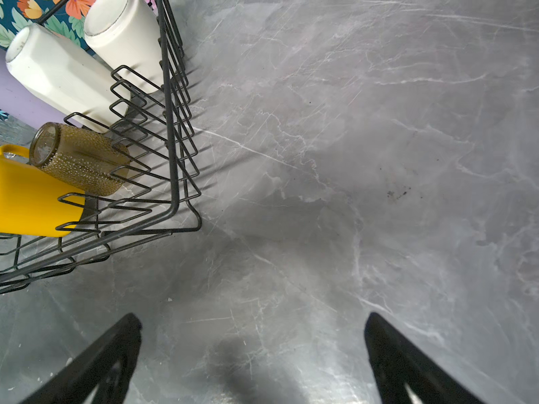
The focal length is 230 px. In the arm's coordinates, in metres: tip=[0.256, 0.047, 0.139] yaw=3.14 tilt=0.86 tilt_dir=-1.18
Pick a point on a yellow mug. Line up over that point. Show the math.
Yellow mug: at (6, 195)
Going straight down, the gripper lands at: (304, 298)
Error right in the picture ≈ -0.291 m
Error up in the picture ≈ 0.095 m
Picture right, in the arm's axes = (cos(yaw), sin(yaw)) = (cos(3.14), sin(3.14)) = (-1.000, 0.002)
Picture up, in the arm's axes = (-sin(yaw), cos(yaw)) = (-0.002, -1.000)
Move = error right * picture right + error up * picture up = -0.291 * (-1.000, 0.002) + 0.095 * (-0.002, -1.000) = (0.291, -0.096) m
Goal = tip + move = (0.256, 0.047) + (0.291, -0.096) = (0.547, -0.049) m
Length of the move = sqrt(0.291^2 + (-0.096)^2) = 0.306 m
Lined up already (within 0.02 m)? 0.306 >= 0.02, so no
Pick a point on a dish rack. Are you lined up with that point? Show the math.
Dish rack: at (146, 199)
Going straight down, the gripper lands at: (304, 298)
Error right in the picture ≈ -0.201 m
Error up in the picture ≈ 0.109 m
Picture right, in the arm's axes = (cos(yaw), sin(yaw)) = (cos(3.14), sin(3.14)) = (-1.000, 0.002)
Picture up, in the arm's axes = (-sin(yaw), cos(yaw)) = (-0.002, -1.000)
Move = error right * picture right + error up * picture up = -0.201 * (-1.000, 0.002) + 0.109 * (-0.002, -1.000) = (0.201, -0.109) m
Goal = tip + move = (0.256, 0.047) + (0.201, -0.109) = (0.457, -0.062) m
Length of the move = sqrt(0.201^2 + (-0.109)^2) = 0.229 m
Lined up (within 0.02 m)? 0.229 >= 0.02, so no
